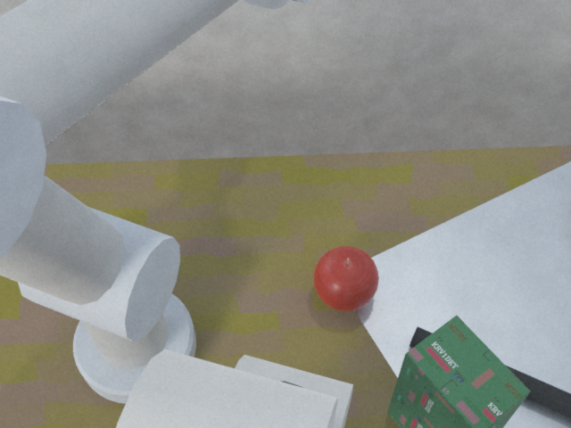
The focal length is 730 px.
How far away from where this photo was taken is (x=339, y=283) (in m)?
0.825

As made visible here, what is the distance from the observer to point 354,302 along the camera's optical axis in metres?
0.833

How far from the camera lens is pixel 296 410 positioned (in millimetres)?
379

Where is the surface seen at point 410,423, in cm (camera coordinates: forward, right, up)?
(76.1, 13.1, -22.0)

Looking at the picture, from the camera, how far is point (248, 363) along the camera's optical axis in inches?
25.36

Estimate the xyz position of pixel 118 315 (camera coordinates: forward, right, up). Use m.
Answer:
(0.644, -0.147, -0.089)

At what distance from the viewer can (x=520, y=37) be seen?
129.9 cm

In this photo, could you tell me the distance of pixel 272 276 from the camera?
0.906 m

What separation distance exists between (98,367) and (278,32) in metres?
0.699

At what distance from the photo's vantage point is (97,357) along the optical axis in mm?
814

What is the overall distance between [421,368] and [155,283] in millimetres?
258

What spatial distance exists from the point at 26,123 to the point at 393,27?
0.956 m

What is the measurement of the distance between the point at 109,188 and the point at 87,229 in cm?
42.5

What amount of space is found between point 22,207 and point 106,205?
53.5 cm

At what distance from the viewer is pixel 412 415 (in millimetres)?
742

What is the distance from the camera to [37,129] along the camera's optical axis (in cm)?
42.9

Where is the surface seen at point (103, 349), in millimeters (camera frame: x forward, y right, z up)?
(775, -193, -144)
